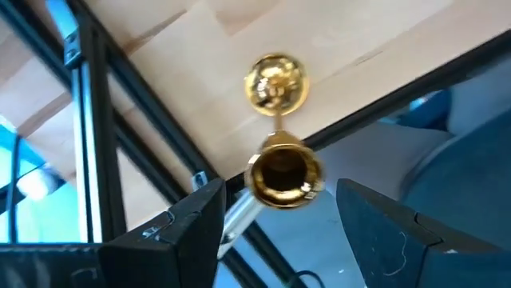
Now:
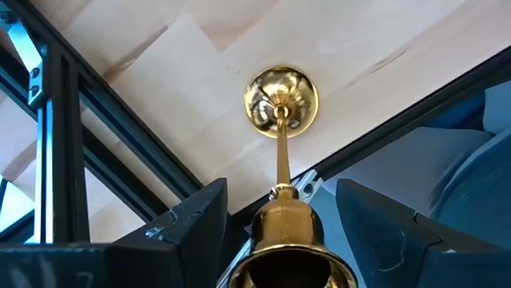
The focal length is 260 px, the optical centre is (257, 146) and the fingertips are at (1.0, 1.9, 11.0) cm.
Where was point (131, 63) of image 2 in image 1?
[150, 39]
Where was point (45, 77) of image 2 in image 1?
[82, 42]
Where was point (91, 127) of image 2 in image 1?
[110, 92]
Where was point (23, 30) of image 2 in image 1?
[63, 1]
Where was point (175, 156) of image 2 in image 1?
[180, 124]
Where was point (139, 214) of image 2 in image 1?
[142, 174]
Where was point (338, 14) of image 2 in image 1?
[331, 14]
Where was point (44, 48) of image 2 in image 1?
[79, 17]
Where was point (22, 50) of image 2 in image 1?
[60, 17]
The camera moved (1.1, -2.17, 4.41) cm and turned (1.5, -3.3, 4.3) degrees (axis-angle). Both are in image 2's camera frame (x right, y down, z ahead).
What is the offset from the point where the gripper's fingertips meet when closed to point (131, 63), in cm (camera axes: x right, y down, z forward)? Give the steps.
Match in image 1: (150, 39)
Lens distortion: small
Without the rotation = (150, 39) rotated by (-1.5, 3.3, -4.3) degrees = (161, 57)
Parallax in x = 161 − 131 = 30 px
Pixels from centre = 161 − 257 = -96 px
Depth = (focal length × move right − pixels from centre × move ahead) ÷ parallax = (260 × 1.1 − (-96) × 4.41) ÷ 30 = (286 − (-423.36)) ÷ 30 = 709.36 ÷ 30 = 23.6 cm
Right of the camera ≈ -11.6 cm
Down from the camera ≈ -7.6 cm
Offset = (right, down, depth) − fingertips = (-11.6, -7.6, 23.6) − (1.0, 1.9, 11.0) = (-12.6, -9.5, 12.6) cm
Between the fingers? no
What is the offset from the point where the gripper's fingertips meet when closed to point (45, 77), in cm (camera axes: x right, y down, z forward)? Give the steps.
Match in image 1: (82, 42)
Lens distortion: small
Without the rotation = (82, 42) rotated by (-1.5, 3.3, -4.3) degrees = (98, 66)
Parallax in x = 98 − 45 = 53 px
Pixels from centre = 98 − 257 = -159 px
Depth = (focal length × move right − pixels from centre × move ahead) ÷ parallax = (260 × 1.1 − (-159) × 4.41) ÷ 53 = (286 − (-701.19)) ÷ 53 = 987.19 ÷ 53 = 18.6 cm
Right of the camera ≈ -15.4 cm
Down from the camera ≈ -5.0 cm
Offset = (right, down, depth) − fingertips = (-15.4, -5.0, 18.6) − (1.0, 1.9, 11.0) = (-16.4, -6.9, 7.6) cm
Between the fingers? no
